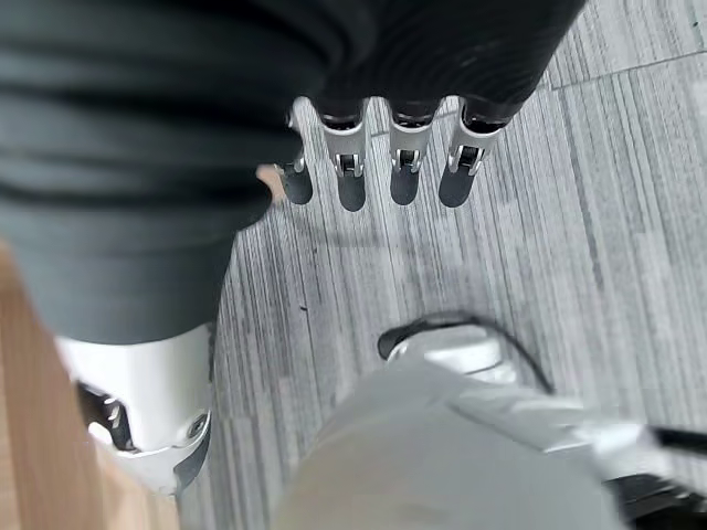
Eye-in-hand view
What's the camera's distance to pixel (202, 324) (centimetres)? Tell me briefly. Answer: The distance between the lens and pixel (202, 324) is 7.3 cm.
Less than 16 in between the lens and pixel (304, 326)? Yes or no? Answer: no
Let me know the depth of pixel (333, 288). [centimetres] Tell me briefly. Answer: The range from the camera to pixel (333, 288) is 64.6 cm.
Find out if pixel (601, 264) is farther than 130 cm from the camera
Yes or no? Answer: no
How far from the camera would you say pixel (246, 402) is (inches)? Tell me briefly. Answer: Pixel (246, 402) is at a depth of 26.9 in.
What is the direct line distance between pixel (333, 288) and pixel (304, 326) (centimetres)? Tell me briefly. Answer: Pixel (333, 288) and pixel (304, 326) sit about 9.0 cm from each other.
